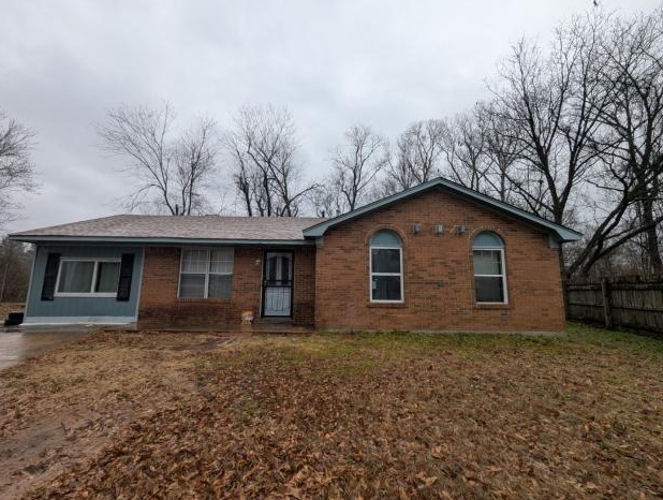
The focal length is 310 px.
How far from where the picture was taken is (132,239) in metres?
9.95

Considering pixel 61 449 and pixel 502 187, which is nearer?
pixel 61 449

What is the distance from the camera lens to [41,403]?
424 centimetres

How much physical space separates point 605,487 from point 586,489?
20 centimetres

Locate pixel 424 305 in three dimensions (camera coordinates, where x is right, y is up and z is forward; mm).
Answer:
(2754, -1645, 9345)

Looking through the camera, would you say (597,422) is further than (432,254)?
No

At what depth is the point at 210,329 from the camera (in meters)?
9.14

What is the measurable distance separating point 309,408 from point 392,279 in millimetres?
6003

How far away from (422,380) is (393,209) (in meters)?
5.75

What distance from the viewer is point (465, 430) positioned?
359 cm

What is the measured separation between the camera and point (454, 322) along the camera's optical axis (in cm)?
930

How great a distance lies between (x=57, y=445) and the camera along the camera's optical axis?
3270 mm

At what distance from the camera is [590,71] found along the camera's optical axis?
1451cm

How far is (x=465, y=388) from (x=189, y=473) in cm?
393

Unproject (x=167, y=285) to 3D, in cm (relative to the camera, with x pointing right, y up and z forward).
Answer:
(-546, -120, 1040)

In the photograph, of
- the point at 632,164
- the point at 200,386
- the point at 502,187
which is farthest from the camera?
the point at 502,187

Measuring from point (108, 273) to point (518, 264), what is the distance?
1322 cm

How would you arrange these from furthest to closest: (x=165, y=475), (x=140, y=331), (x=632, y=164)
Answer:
(x=632, y=164), (x=140, y=331), (x=165, y=475)

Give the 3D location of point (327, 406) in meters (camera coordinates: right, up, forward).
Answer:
(-0.05, -2.08, 4.17)

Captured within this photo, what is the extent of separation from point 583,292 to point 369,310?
378 inches

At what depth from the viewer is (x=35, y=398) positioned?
441cm

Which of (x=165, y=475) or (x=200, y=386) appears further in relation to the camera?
(x=200, y=386)

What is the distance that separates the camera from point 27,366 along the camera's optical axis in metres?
5.82
